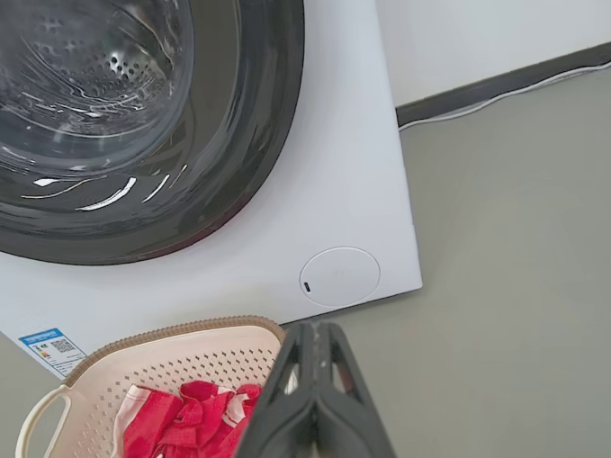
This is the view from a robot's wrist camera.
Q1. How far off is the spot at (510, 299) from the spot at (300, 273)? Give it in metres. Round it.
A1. 0.25 metres

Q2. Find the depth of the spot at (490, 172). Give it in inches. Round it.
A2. 29 inches

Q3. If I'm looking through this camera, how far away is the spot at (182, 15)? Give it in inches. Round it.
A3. 15 inches

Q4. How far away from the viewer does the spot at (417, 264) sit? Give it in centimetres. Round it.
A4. 55 centimetres

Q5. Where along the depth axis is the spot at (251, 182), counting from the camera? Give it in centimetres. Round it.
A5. 45 centimetres

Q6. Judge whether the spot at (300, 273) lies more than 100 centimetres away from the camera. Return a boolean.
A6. false

